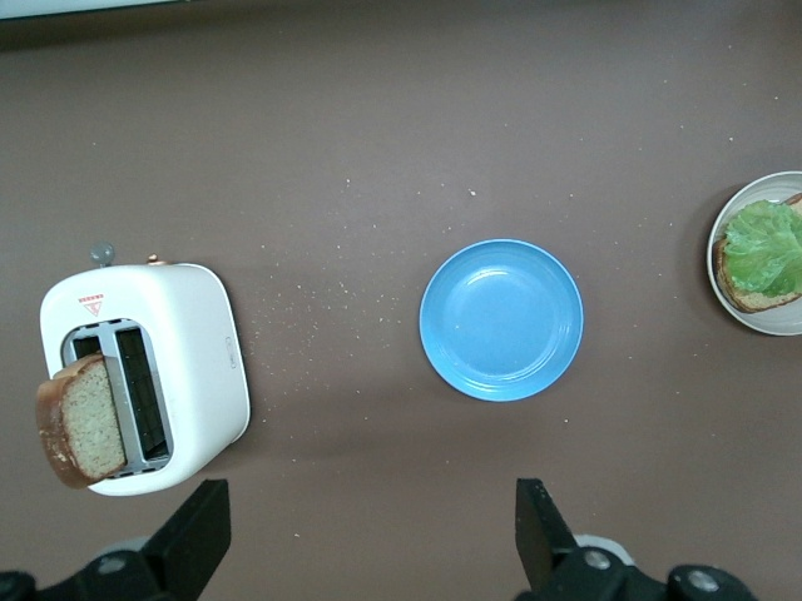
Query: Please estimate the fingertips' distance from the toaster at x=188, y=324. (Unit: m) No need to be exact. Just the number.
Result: 0.38
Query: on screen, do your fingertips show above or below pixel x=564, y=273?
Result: below
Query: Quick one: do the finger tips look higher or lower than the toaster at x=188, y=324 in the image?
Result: lower
